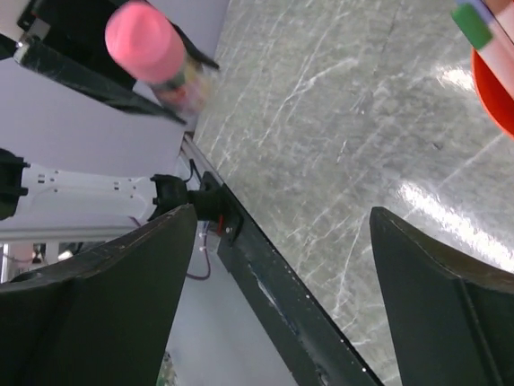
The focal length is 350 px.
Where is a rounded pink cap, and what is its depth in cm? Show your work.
Position in the image: (144, 44)
Opposite edges: (121, 66), (168, 20)
Apparent size = √((168 - 121)² + (66 - 20)²) = 66 px
True size ≈ 4.2 cm
Depth = focal length × true size / apparent size = 350 × 4.2 / 66 = 22.3 cm
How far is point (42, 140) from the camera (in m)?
0.774
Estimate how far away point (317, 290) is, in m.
0.487
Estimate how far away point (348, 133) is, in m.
0.463
